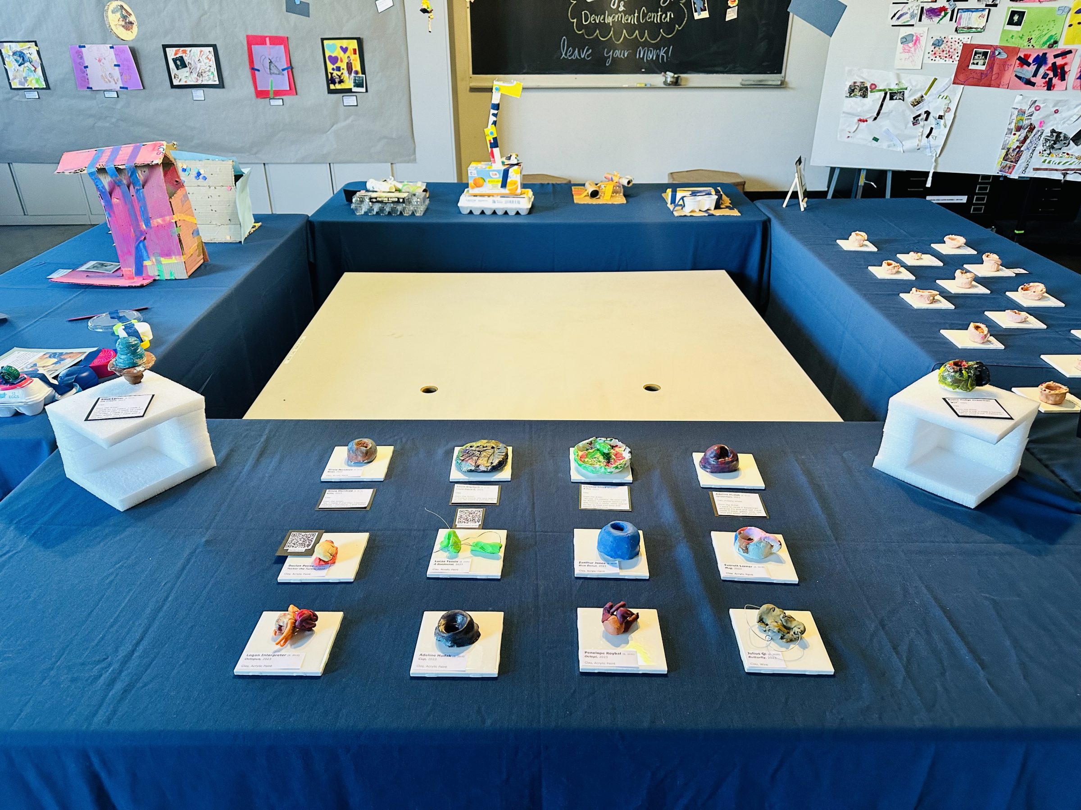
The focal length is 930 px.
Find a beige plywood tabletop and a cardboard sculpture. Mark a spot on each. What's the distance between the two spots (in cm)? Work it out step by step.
Beige plywood tabletop: pixel (541, 352), depth ≈ 240.8 cm
Cardboard sculpture: pixel (144, 208), depth ≈ 246.8 cm
Difference across the image ≈ 112.4 cm
Depth difference = 246.8 - 240.8 = 6.0 cm
Distance = √(difference across the image² + depth difference²) = √(112.4² + 6.0²) = 112.6 cm
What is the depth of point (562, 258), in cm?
318.2
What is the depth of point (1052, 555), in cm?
161.6
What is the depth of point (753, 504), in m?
1.73
